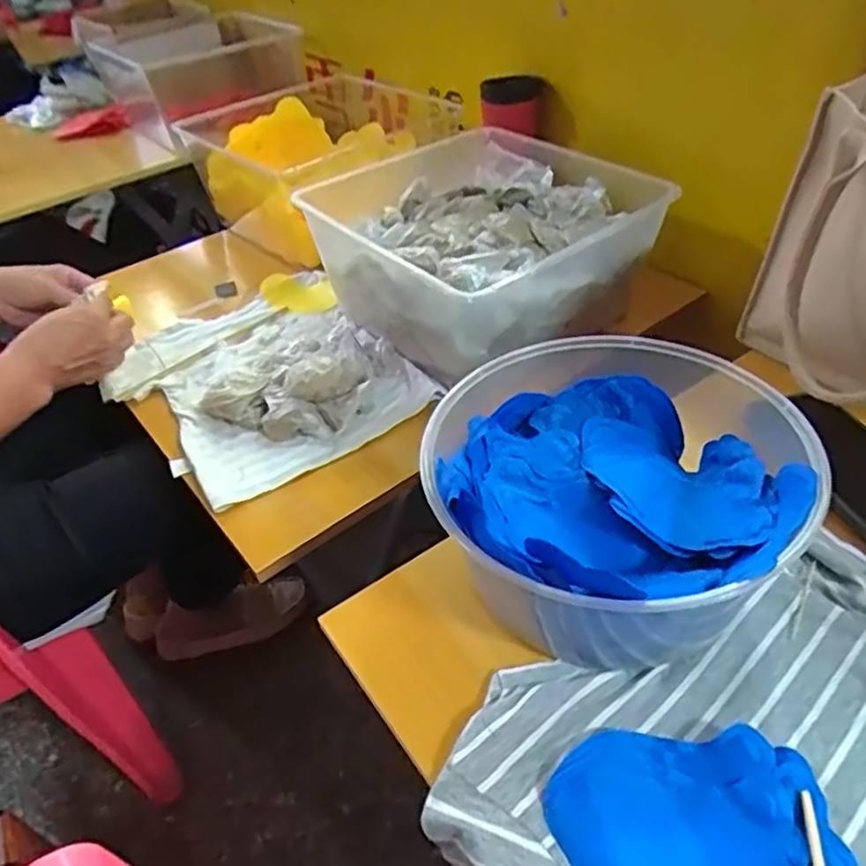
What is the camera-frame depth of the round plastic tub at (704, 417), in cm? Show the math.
Opposite edges: (421, 485), (831, 485)
Physical size across the line of sight ≈ 27.1 cm
Size in the image = 831 - 421 = 410 px
Focal length ≈ 680 px
Depth = focal length * physical size / size in the image = 680 * 27.1 / 410 = 44.9 cm
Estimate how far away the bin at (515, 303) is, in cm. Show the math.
Opposite edges: (340, 306), (674, 183)
Physical size across the line of sight ≈ 39.3 cm
Size in the image = sqrt((674 - 340)^2 + (306 - 183)^2) = 356 px
Depth = focal length * physical size / size in the image = 680 * 39.3 / 356 = 75.1 cm
